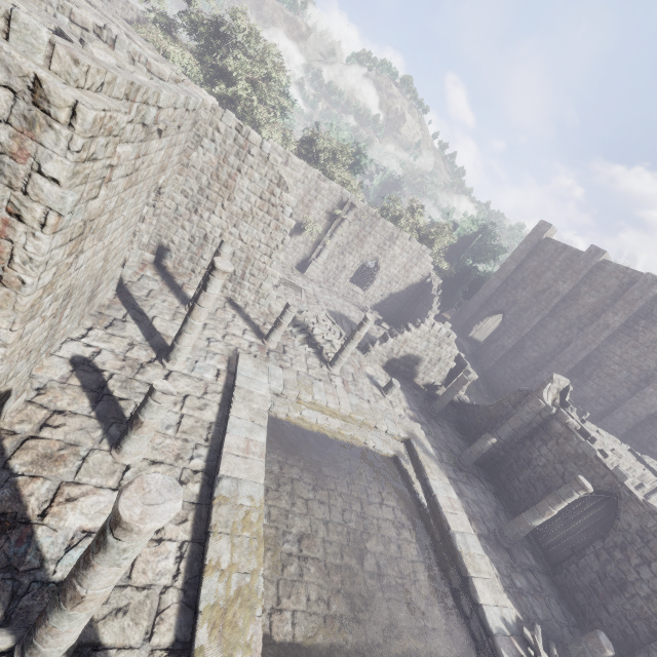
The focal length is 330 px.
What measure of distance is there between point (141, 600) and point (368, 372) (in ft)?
45.9

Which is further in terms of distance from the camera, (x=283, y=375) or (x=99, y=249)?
(x=283, y=375)

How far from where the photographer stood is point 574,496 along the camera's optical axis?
38.2 ft

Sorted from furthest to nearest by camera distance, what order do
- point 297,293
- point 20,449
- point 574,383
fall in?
point 574,383 → point 297,293 → point 20,449

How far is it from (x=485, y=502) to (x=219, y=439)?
12.3 metres

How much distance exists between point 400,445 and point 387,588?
649 cm

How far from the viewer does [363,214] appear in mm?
24766

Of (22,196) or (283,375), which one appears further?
(283,375)

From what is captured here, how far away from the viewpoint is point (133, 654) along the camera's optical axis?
5176mm

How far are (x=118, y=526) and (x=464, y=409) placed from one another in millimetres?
19959

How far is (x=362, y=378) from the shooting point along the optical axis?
17.4 metres

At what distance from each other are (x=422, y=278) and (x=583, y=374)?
1389 centimetres

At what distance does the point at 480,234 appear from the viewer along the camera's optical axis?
41656mm

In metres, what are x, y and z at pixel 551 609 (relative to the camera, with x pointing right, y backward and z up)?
(7.94, -11.68, -9.98)

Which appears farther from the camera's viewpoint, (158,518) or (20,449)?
(20,449)

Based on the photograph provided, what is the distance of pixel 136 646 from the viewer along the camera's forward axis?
526 centimetres

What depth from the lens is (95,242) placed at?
7820 millimetres

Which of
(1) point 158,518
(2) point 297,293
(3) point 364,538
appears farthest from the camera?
(2) point 297,293

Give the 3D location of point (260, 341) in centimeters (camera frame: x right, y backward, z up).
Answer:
(-305, -1469, -57)

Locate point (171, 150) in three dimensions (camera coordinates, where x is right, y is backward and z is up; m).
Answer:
(-5.15, -10.80, 5.86)

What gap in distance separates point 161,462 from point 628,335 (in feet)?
96.3

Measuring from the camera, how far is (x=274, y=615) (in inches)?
274

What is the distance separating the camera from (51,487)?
6297mm
